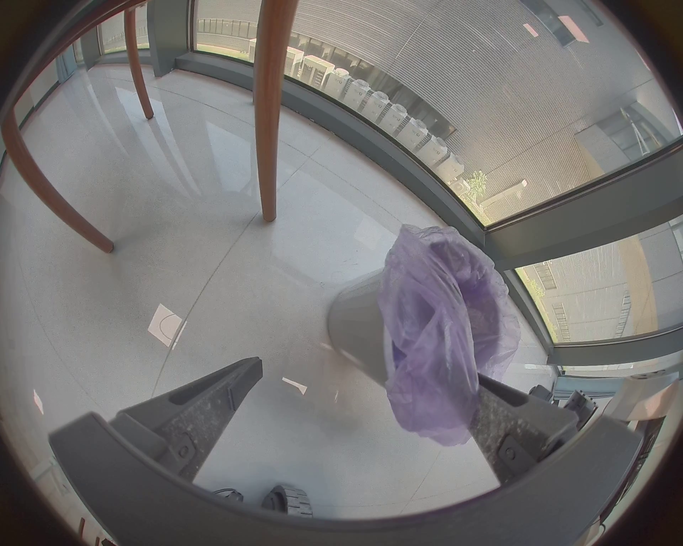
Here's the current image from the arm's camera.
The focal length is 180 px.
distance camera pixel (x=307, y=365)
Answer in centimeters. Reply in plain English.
Along the camera's viewing axis, pixel (x=307, y=365) is 33.5 cm out.

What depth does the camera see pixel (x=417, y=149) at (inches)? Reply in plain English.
Seen from the camera, pixel (x=417, y=149) lies at a depth of 19.1 in.

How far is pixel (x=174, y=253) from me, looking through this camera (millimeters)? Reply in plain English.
Pixel (x=174, y=253) sits 277 mm from the camera.

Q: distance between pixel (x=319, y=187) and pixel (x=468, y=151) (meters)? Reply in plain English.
The vector from pixel (x=319, y=187) to pixel (x=468, y=151) has a length of 0.448 m.

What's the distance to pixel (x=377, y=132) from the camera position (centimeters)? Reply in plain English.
Pixel (x=377, y=132) appears at a camera distance of 46.6 cm.

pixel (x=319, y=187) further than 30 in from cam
Nope

